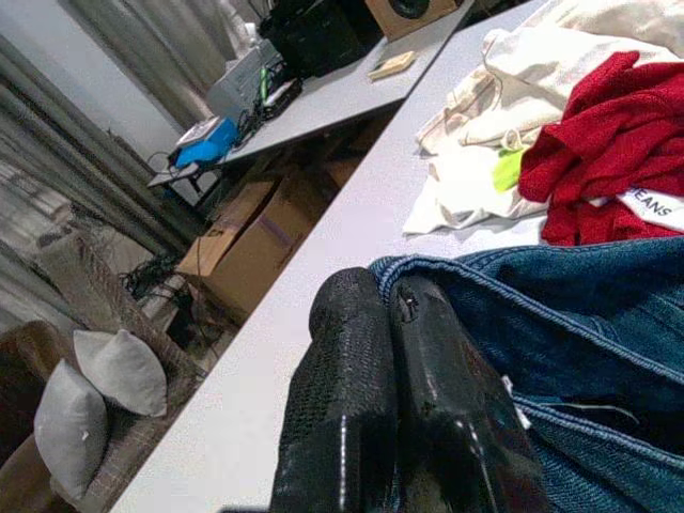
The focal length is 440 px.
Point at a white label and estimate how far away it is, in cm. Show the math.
Pixel: (654, 204)
Edges: (649, 223), (655, 192)
Span in the image = √((655 - 649)² + (223 - 192)²) = 32 px
True span ≈ 2.3 cm
Depth = focal length × true span / span in the image = 440 × 2.3 / 32 = 31.6 cm
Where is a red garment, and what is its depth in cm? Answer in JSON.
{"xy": [599, 140], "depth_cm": 30.8}
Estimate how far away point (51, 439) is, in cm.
100.4
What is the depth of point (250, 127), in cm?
128.2
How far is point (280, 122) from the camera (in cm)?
115.9
